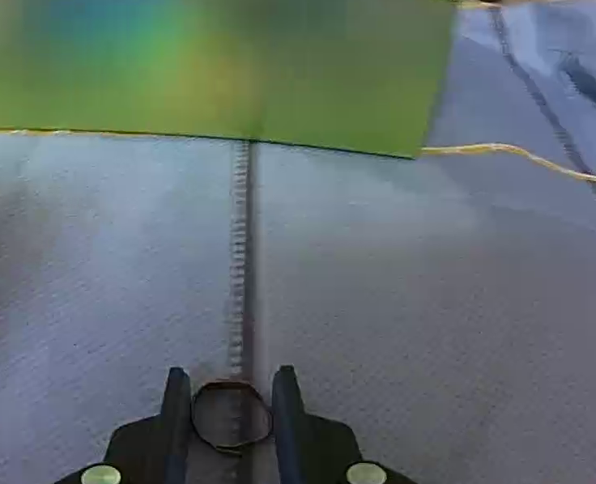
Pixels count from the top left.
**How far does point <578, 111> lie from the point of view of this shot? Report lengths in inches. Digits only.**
10.0

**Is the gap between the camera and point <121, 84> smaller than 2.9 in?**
No.

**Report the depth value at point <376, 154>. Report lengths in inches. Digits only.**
7.9

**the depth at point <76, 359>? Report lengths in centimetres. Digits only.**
13.0

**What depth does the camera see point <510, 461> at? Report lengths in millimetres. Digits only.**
119

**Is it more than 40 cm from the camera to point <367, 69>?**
No.

